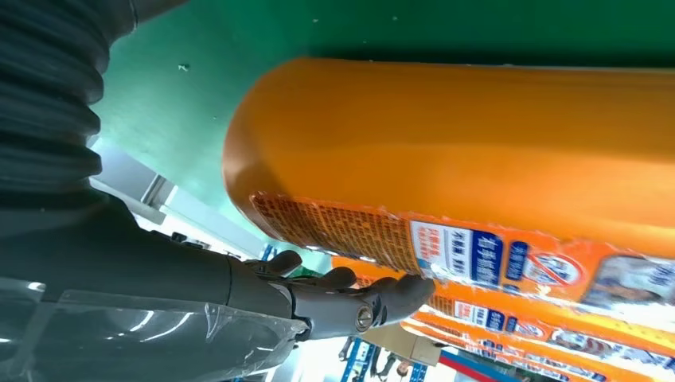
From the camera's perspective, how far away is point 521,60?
4.28 inches

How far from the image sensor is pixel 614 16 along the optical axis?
0.289ft

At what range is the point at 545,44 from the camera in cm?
10.1

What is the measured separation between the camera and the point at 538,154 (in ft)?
0.264

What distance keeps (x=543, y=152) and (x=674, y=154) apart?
2.4 centimetres

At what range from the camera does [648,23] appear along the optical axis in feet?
0.286

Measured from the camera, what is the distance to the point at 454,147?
87mm

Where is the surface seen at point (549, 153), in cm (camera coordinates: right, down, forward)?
(5.0, -1.0, 8.0)

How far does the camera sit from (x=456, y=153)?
0.287 ft

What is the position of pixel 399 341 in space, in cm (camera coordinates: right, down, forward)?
(14.3, 33.3, 77.4)

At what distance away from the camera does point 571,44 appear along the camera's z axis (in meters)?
0.098

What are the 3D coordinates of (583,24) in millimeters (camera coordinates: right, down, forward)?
(67, -47, 93)

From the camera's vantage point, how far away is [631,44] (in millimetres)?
92
